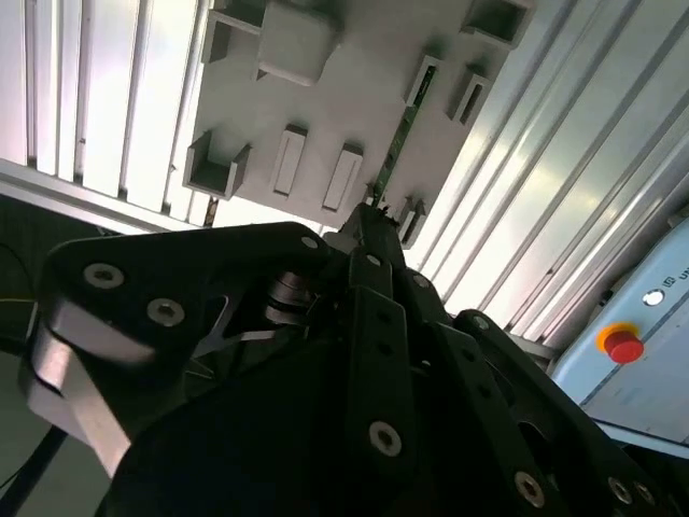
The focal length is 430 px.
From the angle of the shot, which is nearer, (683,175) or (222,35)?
(222,35)

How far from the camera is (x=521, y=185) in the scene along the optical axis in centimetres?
36.3

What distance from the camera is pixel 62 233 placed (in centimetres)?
136.9

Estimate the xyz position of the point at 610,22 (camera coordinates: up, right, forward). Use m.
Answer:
(0.164, 0.188, 0.296)

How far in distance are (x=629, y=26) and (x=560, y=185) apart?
121 millimetres

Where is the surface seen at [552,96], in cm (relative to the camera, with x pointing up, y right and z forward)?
(12.2, 16.1, 32.4)

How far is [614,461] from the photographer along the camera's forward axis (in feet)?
0.285

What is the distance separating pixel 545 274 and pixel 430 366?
0.358 meters

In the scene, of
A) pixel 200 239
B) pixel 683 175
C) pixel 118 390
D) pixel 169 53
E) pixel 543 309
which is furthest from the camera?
pixel 543 309

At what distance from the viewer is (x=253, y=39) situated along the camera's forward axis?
0.304 meters

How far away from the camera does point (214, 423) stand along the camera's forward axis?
62 mm

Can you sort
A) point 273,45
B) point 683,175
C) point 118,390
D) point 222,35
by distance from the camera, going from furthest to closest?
point 683,175 > point 222,35 > point 273,45 > point 118,390

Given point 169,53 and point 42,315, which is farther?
point 169,53

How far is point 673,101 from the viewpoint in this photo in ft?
1.053

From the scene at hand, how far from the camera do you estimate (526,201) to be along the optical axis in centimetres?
37.0

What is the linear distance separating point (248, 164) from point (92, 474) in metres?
1.544

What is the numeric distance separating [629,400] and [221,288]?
49.3cm

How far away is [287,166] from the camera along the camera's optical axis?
346 millimetres

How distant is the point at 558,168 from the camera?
1.159 feet

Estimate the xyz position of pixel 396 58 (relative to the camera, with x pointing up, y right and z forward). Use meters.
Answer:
(0.143, 0.039, 0.308)

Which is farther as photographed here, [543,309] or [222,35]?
[543,309]

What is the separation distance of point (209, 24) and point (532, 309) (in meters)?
0.379
